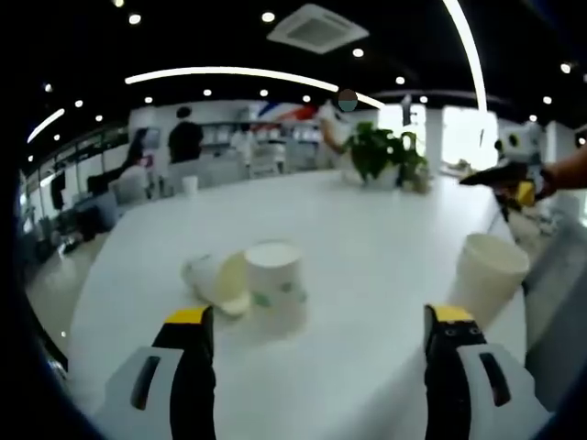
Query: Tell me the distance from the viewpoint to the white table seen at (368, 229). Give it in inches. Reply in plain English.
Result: The camera is 17.1 inches from the white table seen at (368, 229).
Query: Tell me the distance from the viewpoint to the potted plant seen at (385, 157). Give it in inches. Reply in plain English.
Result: The camera is 29.0 inches from the potted plant seen at (385, 157).
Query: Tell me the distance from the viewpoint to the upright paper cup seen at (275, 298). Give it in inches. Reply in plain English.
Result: The camera is 6.4 inches from the upright paper cup seen at (275, 298).
